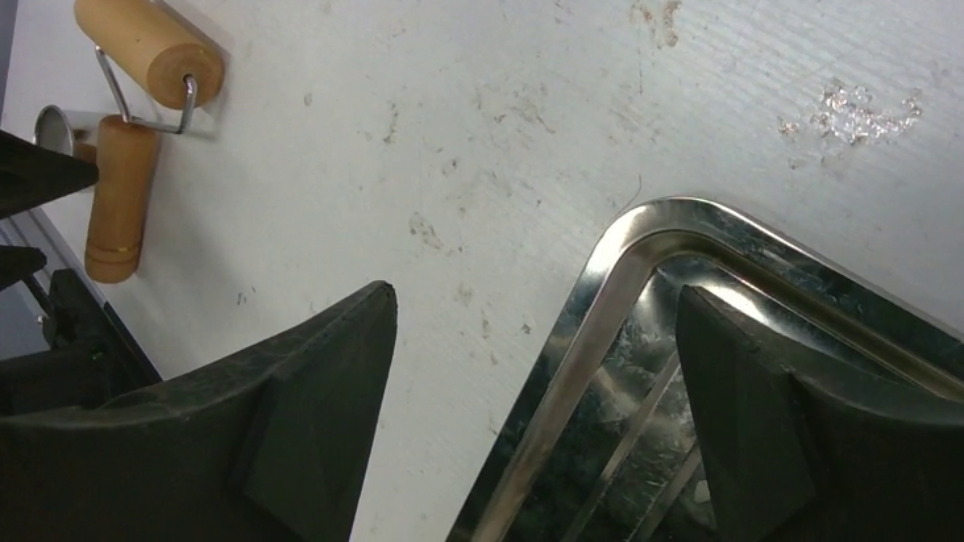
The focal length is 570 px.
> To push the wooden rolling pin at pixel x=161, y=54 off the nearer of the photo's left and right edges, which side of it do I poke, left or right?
Right.
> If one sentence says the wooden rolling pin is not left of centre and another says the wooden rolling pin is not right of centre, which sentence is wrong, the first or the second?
The first.
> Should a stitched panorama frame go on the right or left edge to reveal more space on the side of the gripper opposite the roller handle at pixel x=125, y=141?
Right.
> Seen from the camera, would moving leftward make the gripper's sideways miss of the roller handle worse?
No.
